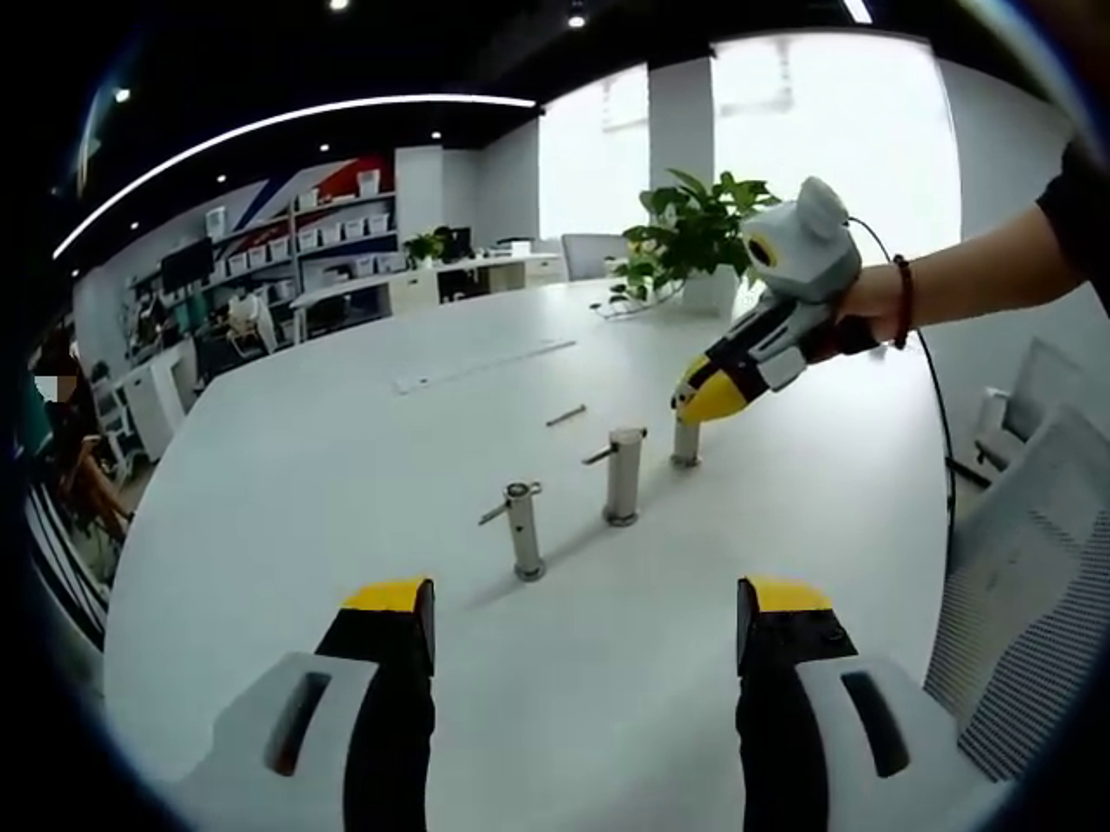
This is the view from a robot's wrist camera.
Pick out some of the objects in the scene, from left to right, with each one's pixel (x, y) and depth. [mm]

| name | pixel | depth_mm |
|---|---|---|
| white storage bin | [307, 240] | 3409 |
| white storage bin | [332, 234] | 3617 |
| white storage bin | [352, 229] | 3789 |
| white storage bin | [368, 182] | 3675 |
| white desk | [415, 288] | 2555 |
| green potted plant | [422, 250] | 2911 |
| metal pin | [517, 503] | 172 |
| gray mesh chair | [585, 255] | 1680 |
| metal pin | [623, 451] | 212 |
| metal cylinder | [685, 437] | 284 |
| green potted plant | [691, 241] | 720 |

